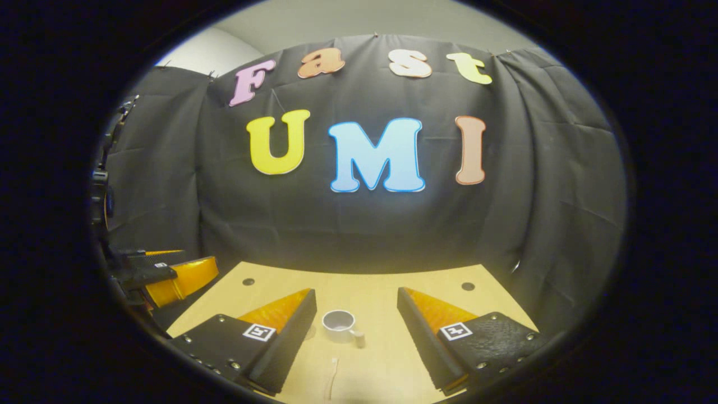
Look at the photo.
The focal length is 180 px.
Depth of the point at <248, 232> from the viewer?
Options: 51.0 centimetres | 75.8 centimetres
75.8 centimetres
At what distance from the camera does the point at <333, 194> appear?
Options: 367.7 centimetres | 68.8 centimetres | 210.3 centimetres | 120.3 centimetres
68.8 centimetres
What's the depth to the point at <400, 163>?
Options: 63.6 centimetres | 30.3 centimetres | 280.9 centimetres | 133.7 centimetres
63.6 centimetres
